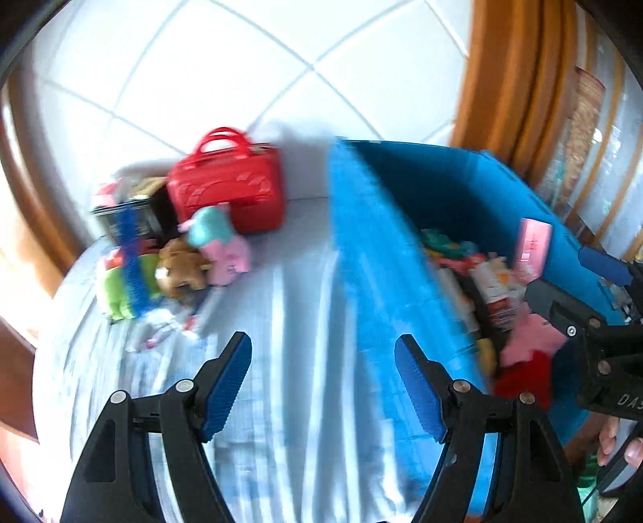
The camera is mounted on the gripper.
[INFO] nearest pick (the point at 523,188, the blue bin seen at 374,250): The blue bin seen at 374,250.
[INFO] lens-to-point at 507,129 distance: 48.8 cm.
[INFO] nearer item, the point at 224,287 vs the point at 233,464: The point at 233,464.
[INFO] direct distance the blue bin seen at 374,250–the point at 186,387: 26.8 cm.
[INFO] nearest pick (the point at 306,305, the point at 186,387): The point at 186,387.
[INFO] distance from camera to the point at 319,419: 38.0 cm.
